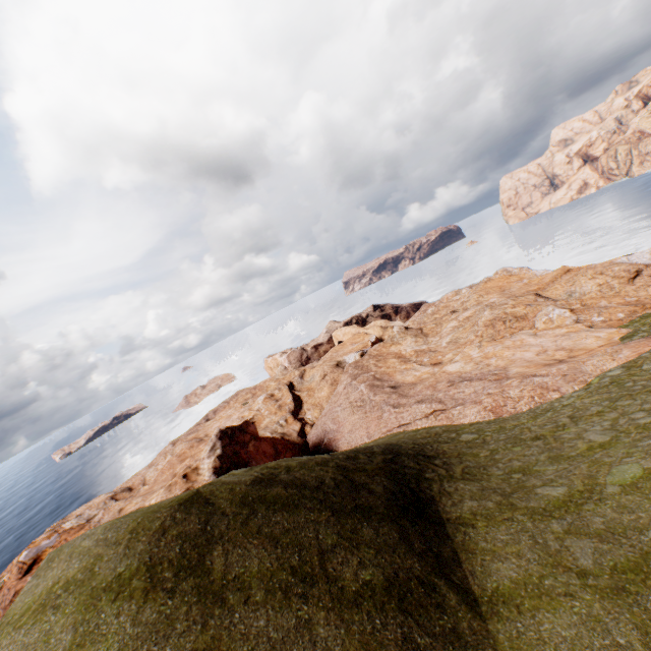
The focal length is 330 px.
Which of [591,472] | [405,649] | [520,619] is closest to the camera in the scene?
[405,649]

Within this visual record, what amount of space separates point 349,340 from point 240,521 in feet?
219

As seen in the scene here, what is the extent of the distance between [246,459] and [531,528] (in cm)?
2133

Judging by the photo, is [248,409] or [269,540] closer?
[269,540]

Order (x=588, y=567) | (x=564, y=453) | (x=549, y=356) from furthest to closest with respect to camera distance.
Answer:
(x=549, y=356) > (x=564, y=453) > (x=588, y=567)

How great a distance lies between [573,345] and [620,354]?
5.50 meters

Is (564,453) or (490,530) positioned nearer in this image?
(490,530)

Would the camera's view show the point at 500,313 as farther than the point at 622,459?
Yes

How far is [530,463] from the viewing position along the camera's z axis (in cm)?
1474

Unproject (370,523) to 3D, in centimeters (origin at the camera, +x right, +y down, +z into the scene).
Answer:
(150, 656, 1079)

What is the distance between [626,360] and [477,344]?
14205mm

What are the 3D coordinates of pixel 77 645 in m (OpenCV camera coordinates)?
(-5.76, 7.44, 7.57)

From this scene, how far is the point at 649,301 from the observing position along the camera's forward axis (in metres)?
29.5

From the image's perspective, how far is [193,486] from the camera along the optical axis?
2162 cm

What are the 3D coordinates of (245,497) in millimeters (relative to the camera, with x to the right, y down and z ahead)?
(-2825, 6100, 11516)

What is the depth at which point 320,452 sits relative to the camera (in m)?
36.7

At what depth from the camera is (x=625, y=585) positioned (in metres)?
7.97

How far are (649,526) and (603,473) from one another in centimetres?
301

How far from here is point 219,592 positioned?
27.4 feet

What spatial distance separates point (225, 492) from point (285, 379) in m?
51.3

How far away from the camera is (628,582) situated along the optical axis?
26.3 ft

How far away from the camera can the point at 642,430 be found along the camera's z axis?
44.4 feet

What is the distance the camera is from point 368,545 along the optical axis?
9891 mm
